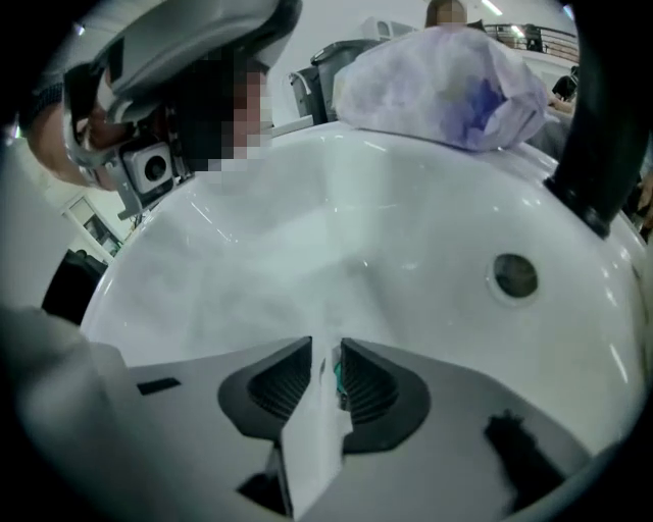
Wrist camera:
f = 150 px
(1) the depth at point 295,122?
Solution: Approximately 60 cm
